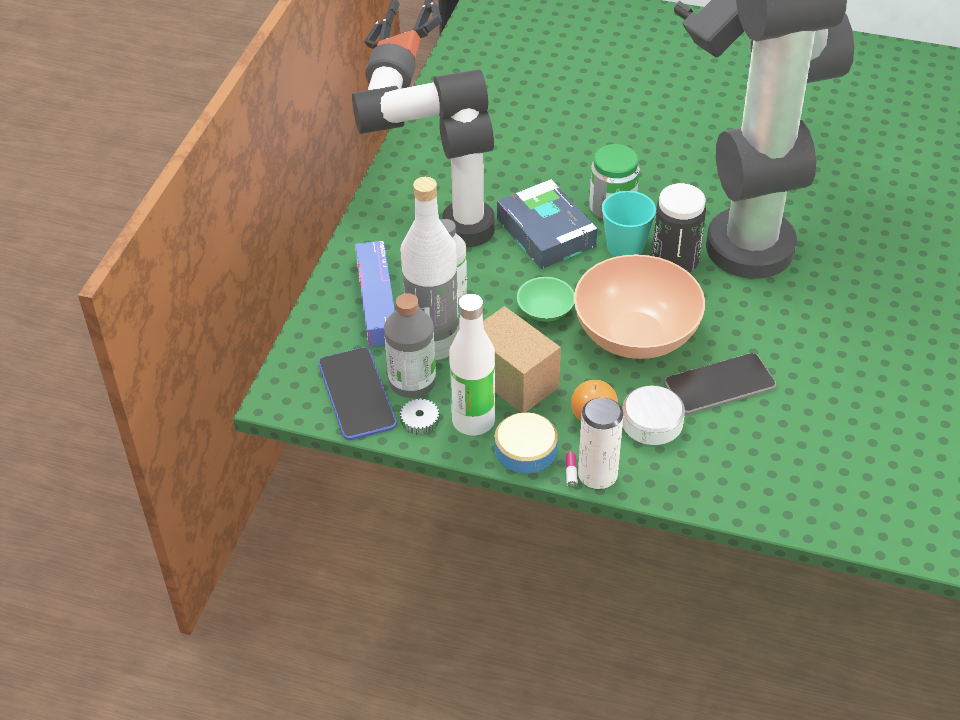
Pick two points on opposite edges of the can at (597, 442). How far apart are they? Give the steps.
Actual size ≈ 5.1 cm
Endpoints: (580, 441), (620, 444)
Apparent size = √((620 − 580)² + (444 − 441)²) = 40 px
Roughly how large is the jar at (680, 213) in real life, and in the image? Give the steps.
Actual size ≈ 12.0 cm
Endpoints: (674, 263), (684, 184)
Apparent size = √((684 − 674)² + (263 − 184)²) = 80 px
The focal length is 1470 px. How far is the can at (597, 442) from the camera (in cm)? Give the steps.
Depth = focal length × actual size ÷ apparent size = 1470 × 5.1 ÷ 40 = 187.4 cm
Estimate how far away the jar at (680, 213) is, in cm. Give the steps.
Depth = focal length × actual size ÷ apparent size = 1470 × 12.0 ÷ 80 = 220.5 cm
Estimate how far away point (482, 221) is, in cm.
226.5
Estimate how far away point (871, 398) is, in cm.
205.9
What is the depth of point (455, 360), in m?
1.93
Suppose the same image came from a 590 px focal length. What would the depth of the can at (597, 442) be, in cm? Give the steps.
Depth = focal length × actual size ÷ apparent size = 590 × 5.1 ÷ 40 = 75.2 cm
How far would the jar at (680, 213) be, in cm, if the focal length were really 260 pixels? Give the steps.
Depth = focal length × actual size ÷ apparent size = 260 × 12.0 ÷ 80 = 39.0 cm
